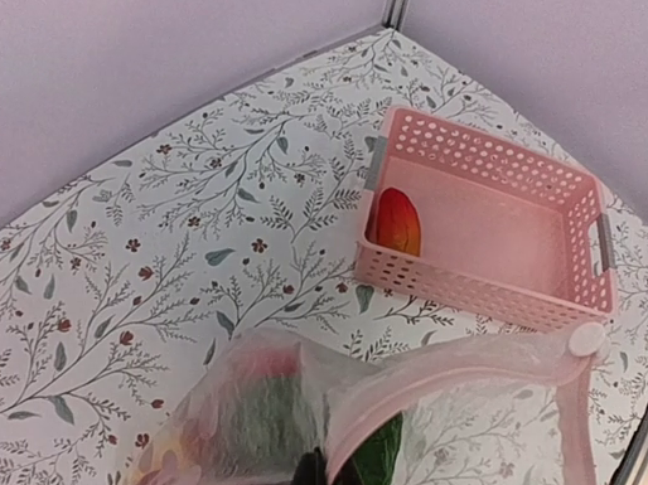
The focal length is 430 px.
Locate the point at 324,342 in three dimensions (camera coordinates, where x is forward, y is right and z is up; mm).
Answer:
(414, 1, -98)

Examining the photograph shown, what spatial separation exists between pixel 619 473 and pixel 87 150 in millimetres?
756

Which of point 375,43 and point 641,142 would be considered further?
point 375,43

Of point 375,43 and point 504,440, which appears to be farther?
point 375,43

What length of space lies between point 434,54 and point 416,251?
462 mm

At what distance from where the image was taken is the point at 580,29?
0.537 metres

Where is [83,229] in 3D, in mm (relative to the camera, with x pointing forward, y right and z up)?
(447, -279, 16)

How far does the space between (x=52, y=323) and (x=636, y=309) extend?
71.9 centimetres

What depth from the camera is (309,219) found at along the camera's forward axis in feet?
1.604

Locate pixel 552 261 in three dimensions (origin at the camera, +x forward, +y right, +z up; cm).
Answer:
(49.4, 29.1, -2.3)

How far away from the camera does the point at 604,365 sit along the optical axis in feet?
1.406

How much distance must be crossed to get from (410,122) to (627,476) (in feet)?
1.643

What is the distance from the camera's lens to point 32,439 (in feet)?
1.050

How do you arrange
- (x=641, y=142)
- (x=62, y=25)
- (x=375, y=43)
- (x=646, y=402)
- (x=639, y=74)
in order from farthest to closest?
(x=375, y=43)
(x=641, y=142)
(x=639, y=74)
(x=646, y=402)
(x=62, y=25)

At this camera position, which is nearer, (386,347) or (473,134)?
(386,347)

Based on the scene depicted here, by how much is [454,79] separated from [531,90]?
143mm

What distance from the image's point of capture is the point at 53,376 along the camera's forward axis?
1.171 ft

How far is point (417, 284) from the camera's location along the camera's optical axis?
426 mm

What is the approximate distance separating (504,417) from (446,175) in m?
0.311

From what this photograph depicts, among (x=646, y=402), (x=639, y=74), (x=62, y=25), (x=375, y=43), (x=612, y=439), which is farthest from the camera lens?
(x=375, y=43)

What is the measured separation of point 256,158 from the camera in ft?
1.736

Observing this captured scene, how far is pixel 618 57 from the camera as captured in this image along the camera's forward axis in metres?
0.515

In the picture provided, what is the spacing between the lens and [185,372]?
1.250 ft
